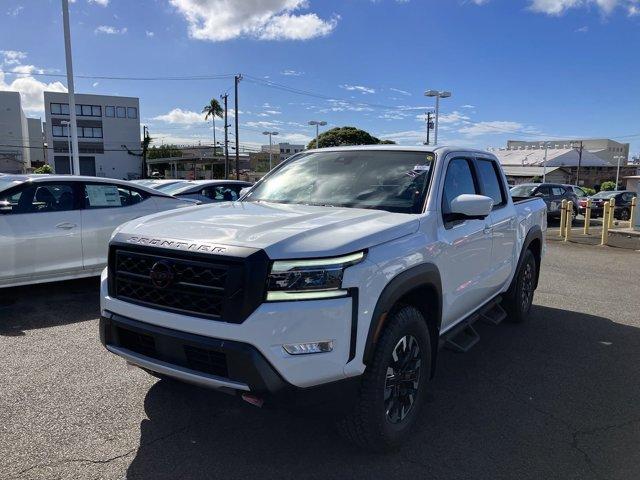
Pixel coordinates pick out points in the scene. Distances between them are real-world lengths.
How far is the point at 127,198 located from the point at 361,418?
5470 millimetres

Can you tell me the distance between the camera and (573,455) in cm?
309

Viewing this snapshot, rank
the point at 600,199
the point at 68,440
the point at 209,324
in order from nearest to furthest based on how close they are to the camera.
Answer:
1. the point at 209,324
2. the point at 68,440
3. the point at 600,199

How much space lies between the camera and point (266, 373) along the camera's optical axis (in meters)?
2.45

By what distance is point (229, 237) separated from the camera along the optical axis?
106 inches

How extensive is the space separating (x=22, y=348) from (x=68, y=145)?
223ft

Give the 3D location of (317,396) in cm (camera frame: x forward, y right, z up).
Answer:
(254, -1, -78)

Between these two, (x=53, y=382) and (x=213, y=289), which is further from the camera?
(x=53, y=382)

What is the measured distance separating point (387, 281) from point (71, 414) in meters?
2.35

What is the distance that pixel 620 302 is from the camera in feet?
22.6

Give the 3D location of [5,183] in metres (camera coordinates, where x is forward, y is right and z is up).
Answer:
(6.04, -3.72, 0.67)

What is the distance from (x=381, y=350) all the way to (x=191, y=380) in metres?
1.02

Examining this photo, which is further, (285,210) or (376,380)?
(285,210)

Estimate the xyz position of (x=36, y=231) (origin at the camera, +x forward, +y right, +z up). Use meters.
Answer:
(6.05, -3.36, 0.10)

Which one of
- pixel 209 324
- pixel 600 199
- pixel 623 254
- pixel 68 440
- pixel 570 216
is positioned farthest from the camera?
pixel 600 199

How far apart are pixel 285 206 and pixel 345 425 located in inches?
63.5

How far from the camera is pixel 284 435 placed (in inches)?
127

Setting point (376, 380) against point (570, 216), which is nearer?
point (376, 380)

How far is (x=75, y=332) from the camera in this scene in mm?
5195

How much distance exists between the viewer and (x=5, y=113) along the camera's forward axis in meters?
77.1

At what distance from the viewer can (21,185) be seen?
601 centimetres

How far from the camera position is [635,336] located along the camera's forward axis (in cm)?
545

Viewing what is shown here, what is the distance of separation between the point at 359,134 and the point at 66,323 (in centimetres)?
5030
